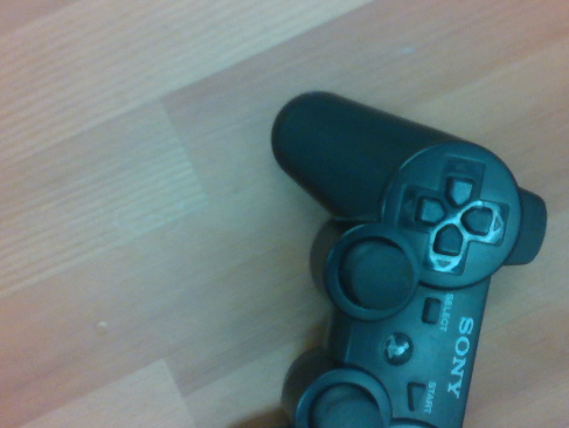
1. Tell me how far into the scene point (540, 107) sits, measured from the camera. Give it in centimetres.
24.6
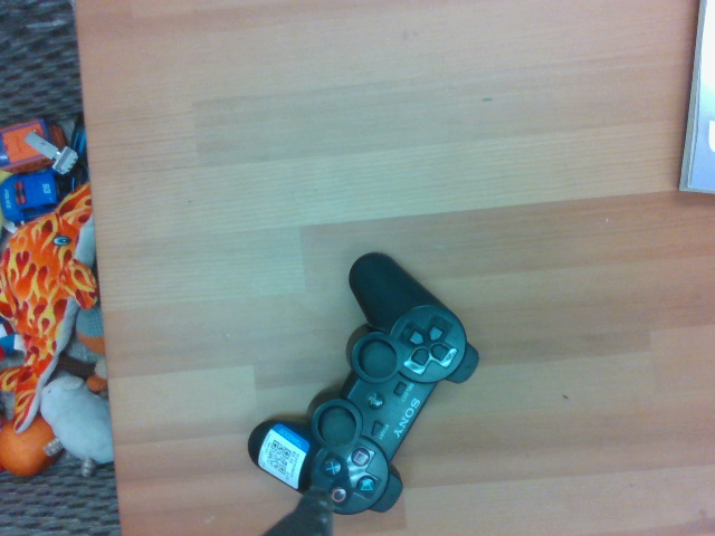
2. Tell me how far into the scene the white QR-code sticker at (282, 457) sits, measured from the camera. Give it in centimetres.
38.1
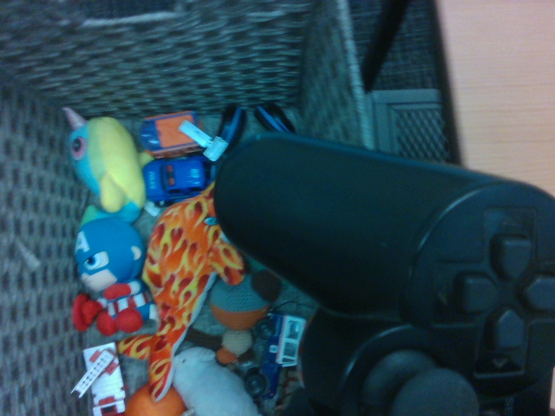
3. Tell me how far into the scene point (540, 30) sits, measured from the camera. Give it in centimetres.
32.1
